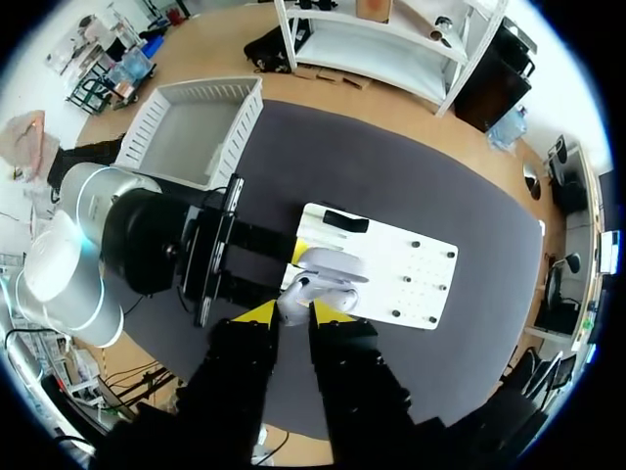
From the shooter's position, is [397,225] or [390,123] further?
[390,123]

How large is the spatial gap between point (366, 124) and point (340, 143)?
7.2 centimetres

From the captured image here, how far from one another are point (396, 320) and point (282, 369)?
22.2cm

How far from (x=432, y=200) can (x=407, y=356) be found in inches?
11.68

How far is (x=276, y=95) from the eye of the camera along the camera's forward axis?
124.8 centimetres

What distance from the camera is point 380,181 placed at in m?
0.341

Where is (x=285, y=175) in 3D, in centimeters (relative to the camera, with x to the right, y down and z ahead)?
(-2.8, -9.4, 36.0)

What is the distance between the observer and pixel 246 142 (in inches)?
14.92

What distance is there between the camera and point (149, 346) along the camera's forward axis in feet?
1.144

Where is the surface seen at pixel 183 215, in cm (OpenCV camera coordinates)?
(-8.5, -0.9, 13.2)

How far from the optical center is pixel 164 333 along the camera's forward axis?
347 mm

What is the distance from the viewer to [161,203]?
0.351 ft

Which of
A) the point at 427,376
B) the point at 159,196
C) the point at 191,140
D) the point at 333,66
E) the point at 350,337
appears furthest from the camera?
the point at 333,66

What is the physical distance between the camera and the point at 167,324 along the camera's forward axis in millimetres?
349

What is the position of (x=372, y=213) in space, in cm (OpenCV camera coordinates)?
(12.0, -2.5, 33.5)

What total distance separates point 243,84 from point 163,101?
27.5cm

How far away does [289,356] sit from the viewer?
1.041ft

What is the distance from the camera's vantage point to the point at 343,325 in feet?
0.274

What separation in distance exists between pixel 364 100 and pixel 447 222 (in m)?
1.226

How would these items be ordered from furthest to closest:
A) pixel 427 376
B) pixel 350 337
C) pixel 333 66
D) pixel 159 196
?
1. pixel 333 66
2. pixel 427 376
3. pixel 159 196
4. pixel 350 337

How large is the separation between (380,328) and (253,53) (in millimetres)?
1825

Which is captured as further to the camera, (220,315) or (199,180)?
(199,180)
